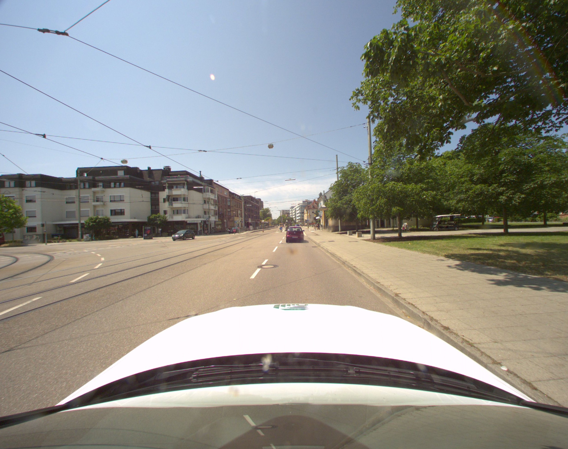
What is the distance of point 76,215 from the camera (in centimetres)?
4222

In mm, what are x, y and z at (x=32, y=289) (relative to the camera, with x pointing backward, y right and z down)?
(-6089, -7319, 1878)

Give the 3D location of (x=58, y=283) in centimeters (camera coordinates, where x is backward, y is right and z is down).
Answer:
(-680, -733, 189)

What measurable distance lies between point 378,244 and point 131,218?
1872 inches

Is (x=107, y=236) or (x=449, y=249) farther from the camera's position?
(x=107, y=236)

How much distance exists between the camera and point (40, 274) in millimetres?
8467

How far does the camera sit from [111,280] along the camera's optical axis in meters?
6.90

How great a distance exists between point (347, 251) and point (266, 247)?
654 cm

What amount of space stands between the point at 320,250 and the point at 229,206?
213 ft

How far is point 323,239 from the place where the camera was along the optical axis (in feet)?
68.7

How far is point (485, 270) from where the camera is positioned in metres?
5.43

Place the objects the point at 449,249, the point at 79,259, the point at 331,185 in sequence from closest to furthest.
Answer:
the point at 449,249, the point at 79,259, the point at 331,185

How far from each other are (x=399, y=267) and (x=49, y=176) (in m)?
61.2

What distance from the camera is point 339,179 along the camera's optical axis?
28.4 metres

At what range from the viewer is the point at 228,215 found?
72.7 m

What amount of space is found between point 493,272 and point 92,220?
164ft

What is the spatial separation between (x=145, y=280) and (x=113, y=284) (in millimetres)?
904

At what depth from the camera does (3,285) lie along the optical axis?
21.9ft

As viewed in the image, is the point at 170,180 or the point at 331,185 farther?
the point at 170,180

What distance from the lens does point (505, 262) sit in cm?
632

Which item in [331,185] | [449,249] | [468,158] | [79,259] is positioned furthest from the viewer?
[331,185]

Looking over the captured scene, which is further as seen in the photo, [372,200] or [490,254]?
[372,200]

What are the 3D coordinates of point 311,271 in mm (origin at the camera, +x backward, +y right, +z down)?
(-6969, 783, 1564)
